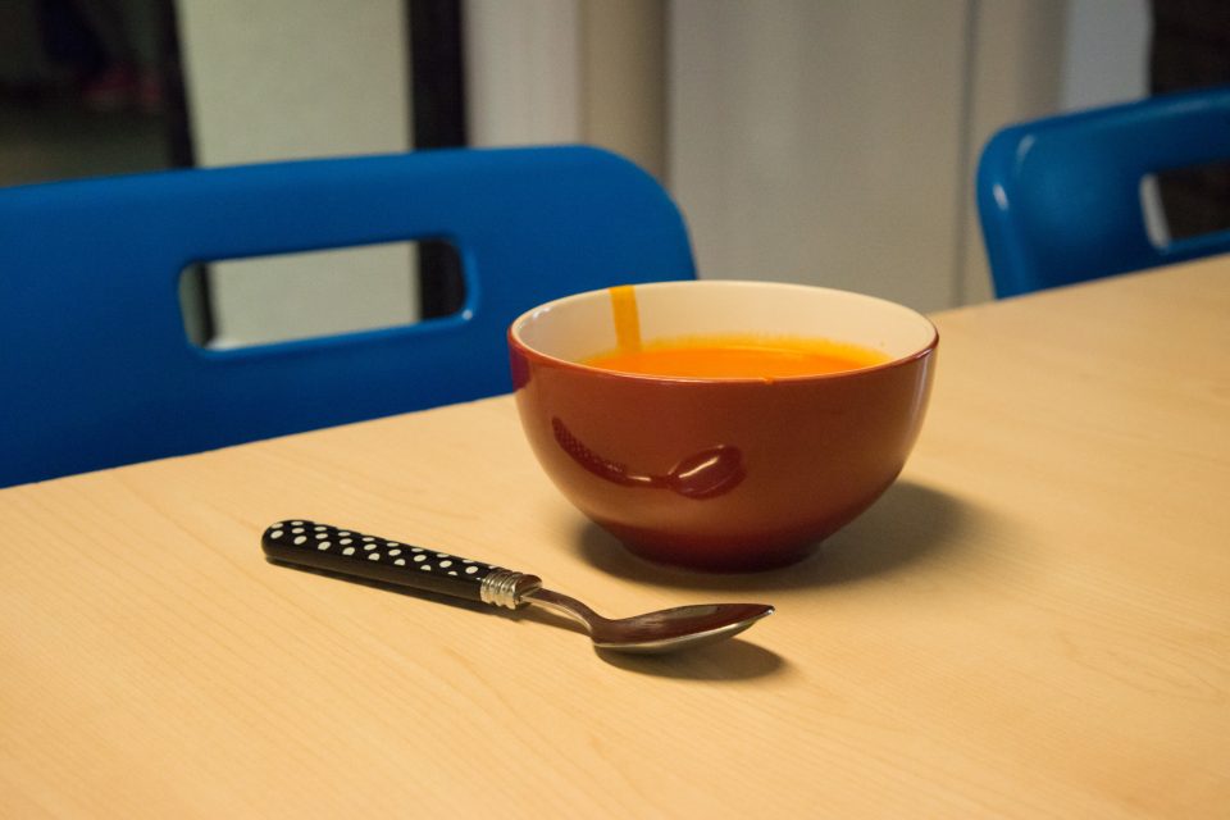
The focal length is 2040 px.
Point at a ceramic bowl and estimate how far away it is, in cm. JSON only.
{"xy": [728, 426], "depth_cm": 65.2}
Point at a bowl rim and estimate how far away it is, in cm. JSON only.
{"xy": [721, 379], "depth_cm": 64.8}
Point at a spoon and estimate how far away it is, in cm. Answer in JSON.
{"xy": [499, 588], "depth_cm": 66.5}
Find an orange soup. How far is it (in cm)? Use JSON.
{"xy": [738, 358], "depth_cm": 74.7}
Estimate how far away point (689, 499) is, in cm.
66.4
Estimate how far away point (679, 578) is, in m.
0.691
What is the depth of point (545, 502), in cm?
76.2
